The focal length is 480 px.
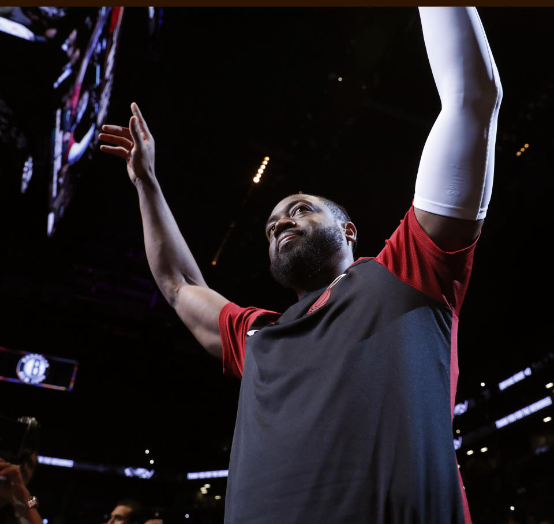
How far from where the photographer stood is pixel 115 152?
4.94ft

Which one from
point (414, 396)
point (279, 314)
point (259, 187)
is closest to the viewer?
point (414, 396)

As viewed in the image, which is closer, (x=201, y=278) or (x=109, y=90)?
(x=201, y=278)

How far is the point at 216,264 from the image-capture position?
6293 millimetres

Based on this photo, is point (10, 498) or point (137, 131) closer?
point (137, 131)

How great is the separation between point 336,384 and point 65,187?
10.4 feet

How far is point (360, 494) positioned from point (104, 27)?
3.27 m

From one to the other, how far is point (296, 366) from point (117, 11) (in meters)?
2.70

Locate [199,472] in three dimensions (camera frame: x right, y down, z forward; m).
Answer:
(-2.01, 5.49, 12.59)

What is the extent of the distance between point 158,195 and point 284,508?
1008 millimetres

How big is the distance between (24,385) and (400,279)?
30.3ft

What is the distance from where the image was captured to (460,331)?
7.36 m

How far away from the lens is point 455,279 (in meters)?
0.89

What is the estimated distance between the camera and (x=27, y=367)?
24.7 feet

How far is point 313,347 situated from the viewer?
92 centimetres

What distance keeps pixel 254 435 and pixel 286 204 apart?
0.71 meters

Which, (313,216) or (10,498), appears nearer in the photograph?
(313,216)

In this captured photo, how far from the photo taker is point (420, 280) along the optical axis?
878 mm

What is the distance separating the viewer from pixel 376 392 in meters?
0.79

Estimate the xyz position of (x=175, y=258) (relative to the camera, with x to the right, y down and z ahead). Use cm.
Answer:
(-30, -1, 145)

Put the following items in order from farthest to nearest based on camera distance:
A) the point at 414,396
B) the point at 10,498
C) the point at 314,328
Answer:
the point at 10,498 > the point at 314,328 > the point at 414,396

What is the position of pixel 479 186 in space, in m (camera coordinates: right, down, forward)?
(0.35, -0.13, 0.83)

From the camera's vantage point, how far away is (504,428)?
24.6ft
